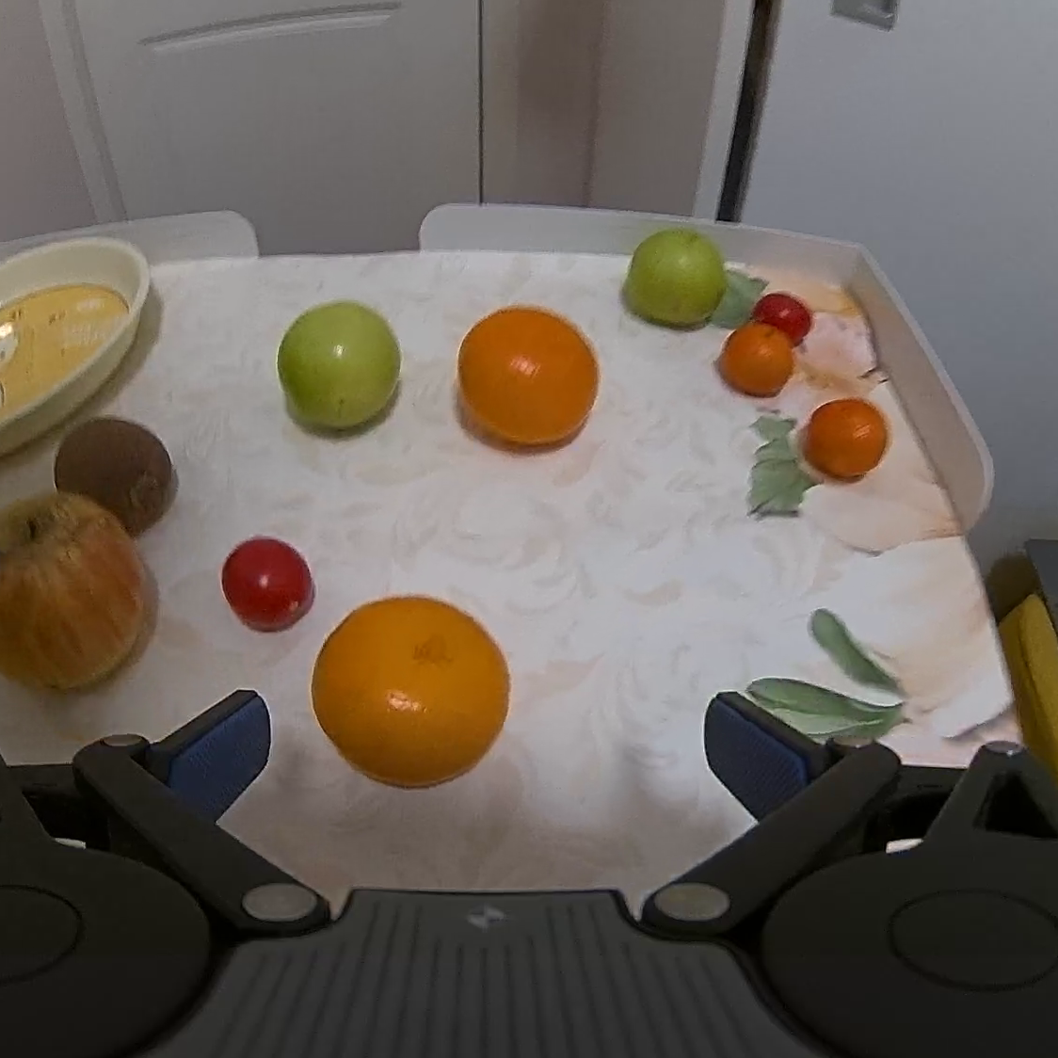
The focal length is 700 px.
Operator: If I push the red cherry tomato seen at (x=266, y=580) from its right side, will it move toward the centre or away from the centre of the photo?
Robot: away from the centre
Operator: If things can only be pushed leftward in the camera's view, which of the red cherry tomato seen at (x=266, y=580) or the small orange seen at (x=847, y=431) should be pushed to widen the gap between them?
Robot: the red cherry tomato
